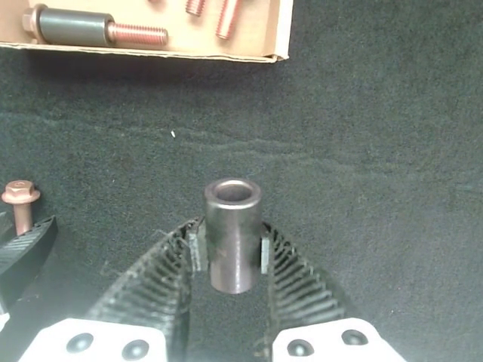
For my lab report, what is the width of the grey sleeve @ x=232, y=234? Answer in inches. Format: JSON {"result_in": 0.7}
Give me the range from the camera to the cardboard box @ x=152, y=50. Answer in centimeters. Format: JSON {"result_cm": 17.8}
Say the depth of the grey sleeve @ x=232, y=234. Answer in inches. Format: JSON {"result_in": 4.5}
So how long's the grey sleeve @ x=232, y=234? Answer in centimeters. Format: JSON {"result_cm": 4.2}
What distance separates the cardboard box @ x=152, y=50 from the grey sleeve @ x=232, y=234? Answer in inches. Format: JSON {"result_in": 4.5}
